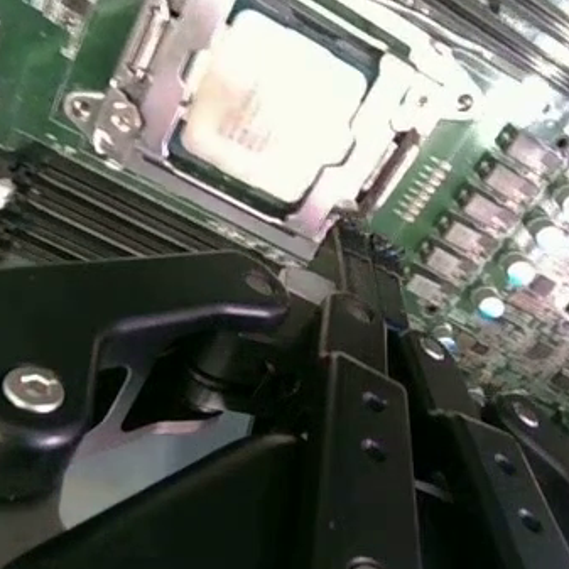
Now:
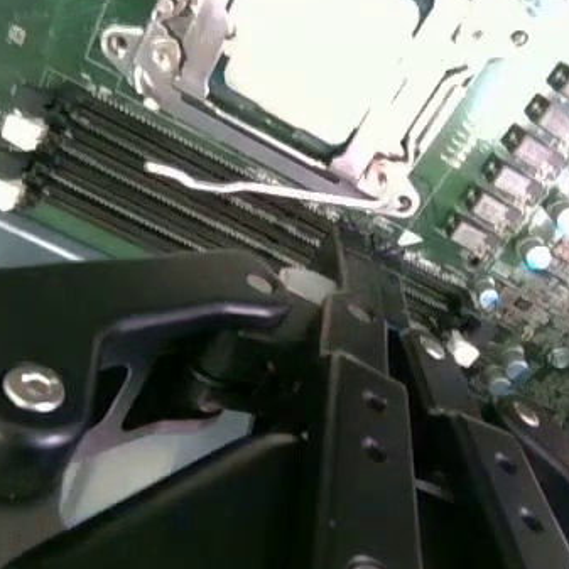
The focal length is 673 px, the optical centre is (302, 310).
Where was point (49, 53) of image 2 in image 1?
[16, 115]
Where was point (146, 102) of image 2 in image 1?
[109, 161]
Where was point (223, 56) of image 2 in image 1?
[181, 121]
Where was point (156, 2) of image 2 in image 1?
[115, 70]
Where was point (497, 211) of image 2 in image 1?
[450, 263]
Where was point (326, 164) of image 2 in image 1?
[282, 220]
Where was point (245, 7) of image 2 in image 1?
[200, 75]
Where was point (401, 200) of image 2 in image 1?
hidden
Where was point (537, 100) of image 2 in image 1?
[486, 159]
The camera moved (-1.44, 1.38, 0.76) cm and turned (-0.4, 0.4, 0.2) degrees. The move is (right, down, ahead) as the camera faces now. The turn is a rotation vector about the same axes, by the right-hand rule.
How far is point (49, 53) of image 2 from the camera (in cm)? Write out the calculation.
In image 1: (16, 115)
Lens distortion: small
With the camera's turn undone = (16, 115) rotated by (0.4, -0.4, -0.2) degrees = (9, 110)
Disparity in y = 110 - 53 = 57 px
Pixels from centre = 110 - 310 = -200 px
Depth = (focal length * move down - pixels from centre * move ahead) / disparity = (673 * 1.38 - (-200) * 0.76) / 57 = (928.74 - (-152)) / 57 = 1080.74 / 57 = 19.0 cm
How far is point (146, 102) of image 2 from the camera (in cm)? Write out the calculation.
In image 1: (109, 161)
Lens distortion: small
With the camera's turn undone = (109, 161) rotated by (0.4, -0.4, -0.2) degrees = (103, 156)
Disparity in y = 156 - 102 = 54 px
Pixels from centre = 156 - 310 = -154 px
Depth = (focal length * move down - pixels from centre * move ahead) / disparity = (673 * 1.38 - (-154) * 0.76) / 54 = (928.74 - (-117.04)) / 54 = 1045.78 / 54 = 19.4 cm
